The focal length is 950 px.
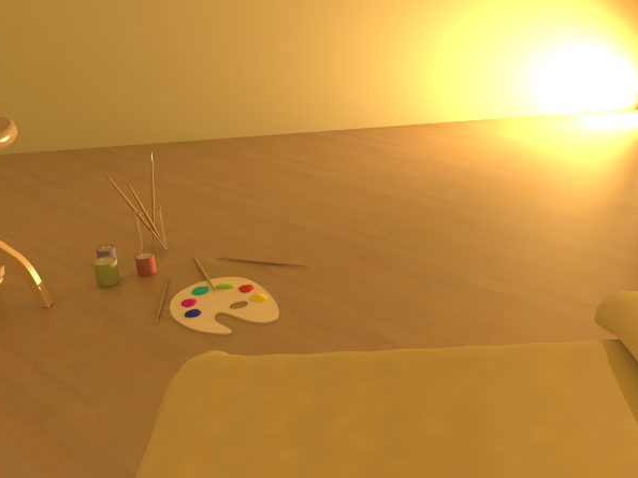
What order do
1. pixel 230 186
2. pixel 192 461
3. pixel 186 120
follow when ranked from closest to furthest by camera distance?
pixel 192 461, pixel 230 186, pixel 186 120

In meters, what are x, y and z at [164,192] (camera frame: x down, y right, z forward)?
(-0.18, -0.61, 3.73)

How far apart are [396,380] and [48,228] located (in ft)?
7.57

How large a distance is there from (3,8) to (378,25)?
5.45ft

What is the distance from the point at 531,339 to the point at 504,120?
1996mm

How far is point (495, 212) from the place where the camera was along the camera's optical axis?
3.24 metres

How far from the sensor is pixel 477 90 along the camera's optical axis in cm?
423

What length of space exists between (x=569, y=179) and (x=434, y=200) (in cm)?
50

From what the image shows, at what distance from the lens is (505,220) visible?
3.16m

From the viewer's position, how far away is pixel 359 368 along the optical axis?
151cm

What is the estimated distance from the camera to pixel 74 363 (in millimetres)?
2492

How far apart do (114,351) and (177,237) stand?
798mm

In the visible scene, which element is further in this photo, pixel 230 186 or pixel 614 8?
pixel 614 8

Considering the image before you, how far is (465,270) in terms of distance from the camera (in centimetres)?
283

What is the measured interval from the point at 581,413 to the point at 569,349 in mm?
177

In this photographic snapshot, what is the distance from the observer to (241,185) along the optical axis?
3734mm

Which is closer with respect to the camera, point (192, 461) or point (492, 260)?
point (192, 461)

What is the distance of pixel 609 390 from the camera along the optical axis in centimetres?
140

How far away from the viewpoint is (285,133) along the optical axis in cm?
435

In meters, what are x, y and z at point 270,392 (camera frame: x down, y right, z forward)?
(0.24, -0.08, 1.46)

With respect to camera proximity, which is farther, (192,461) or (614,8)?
(614,8)

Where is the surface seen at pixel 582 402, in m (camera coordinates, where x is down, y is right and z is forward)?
(0.23, 0.38, 1.37)

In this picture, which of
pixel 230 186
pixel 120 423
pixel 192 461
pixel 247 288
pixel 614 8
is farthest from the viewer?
pixel 614 8
